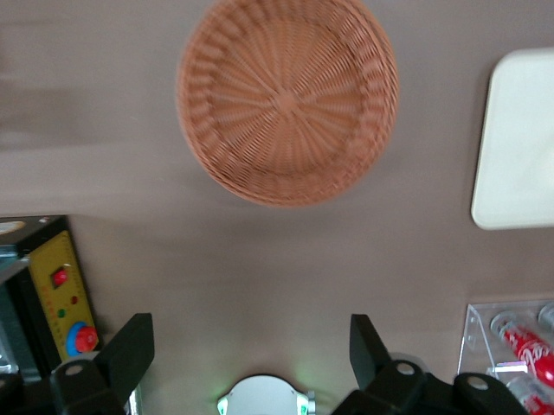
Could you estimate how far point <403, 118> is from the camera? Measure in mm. 504 millimeters
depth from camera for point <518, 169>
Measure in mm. 529 millimeters
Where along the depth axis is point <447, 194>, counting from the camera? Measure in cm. 54.5 centimeters
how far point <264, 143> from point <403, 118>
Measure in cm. 21.3 centimeters
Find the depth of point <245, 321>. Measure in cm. 62.8 centimeters
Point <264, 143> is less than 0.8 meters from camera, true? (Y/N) Y
